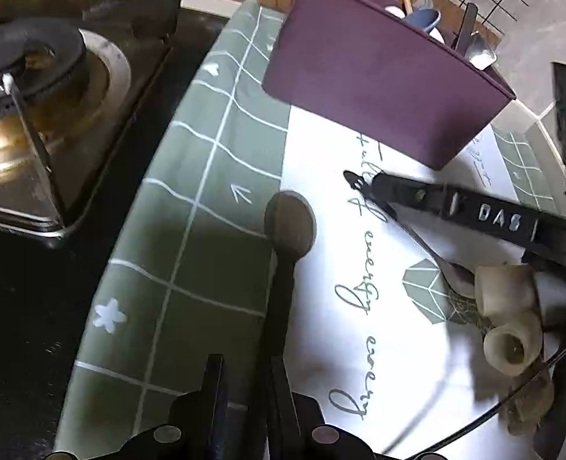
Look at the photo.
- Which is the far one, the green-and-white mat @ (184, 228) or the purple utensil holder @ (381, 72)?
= purple utensil holder
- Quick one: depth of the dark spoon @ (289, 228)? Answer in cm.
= 20.9
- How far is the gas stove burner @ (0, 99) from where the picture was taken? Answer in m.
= 0.142
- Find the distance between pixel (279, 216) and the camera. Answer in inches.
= 8.3
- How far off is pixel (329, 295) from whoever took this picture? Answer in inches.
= 7.7
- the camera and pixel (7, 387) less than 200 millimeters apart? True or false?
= True
